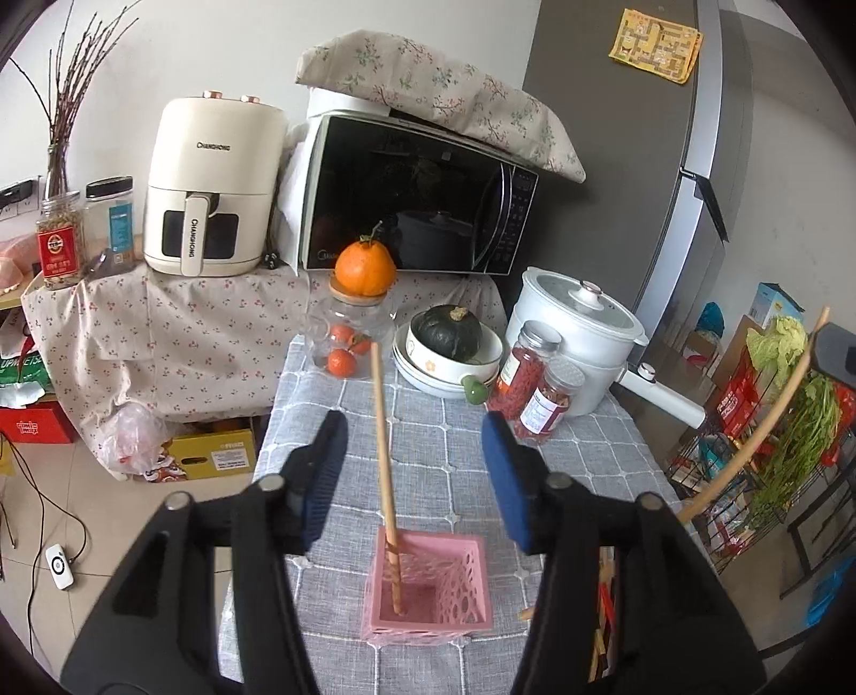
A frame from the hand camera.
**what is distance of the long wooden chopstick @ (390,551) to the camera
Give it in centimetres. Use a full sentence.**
The long wooden chopstick @ (390,551) has a depth from the camera of 18.9 centimetres.

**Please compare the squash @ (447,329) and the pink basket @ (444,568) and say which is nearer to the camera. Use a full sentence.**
Between the squash @ (447,329) and the pink basket @ (444,568), the one more in the foreground is the pink basket.

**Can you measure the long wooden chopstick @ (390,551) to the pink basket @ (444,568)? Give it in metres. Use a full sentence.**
A string stretched from the long wooden chopstick @ (390,551) to the pink basket @ (444,568) would measure 0.064 metres.

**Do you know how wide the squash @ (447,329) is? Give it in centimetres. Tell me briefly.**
The true width of the squash @ (447,329) is 10.0 centimetres.

